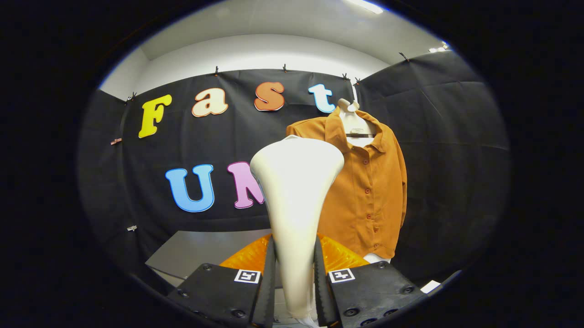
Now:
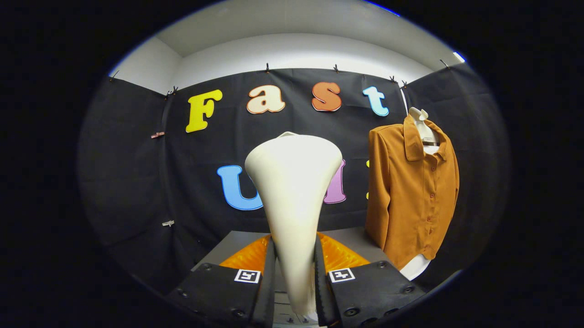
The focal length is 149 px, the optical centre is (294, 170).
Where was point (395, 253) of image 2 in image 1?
hidden
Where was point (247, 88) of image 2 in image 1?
[194, 92]
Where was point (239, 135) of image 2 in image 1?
[184, 139]
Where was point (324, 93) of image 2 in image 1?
[267, 93]
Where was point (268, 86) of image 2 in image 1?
[214, 89]
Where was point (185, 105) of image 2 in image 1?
[139, 111]
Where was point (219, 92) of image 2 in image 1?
[169, 97]
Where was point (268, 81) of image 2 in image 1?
[214, 84]
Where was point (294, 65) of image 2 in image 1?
[243, 67]
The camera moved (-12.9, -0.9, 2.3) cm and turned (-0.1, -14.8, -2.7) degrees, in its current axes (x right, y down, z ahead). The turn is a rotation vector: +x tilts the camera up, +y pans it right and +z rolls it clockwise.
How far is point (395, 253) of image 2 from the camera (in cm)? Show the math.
Match in image 1: hidden, so can't triangulate
Depth ≈ 33.1 cm
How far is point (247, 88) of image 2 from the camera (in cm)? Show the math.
Match in image 1: (194, 92)
Lens distortion: too large to triangulate
Depth ≈ 83.3 cm
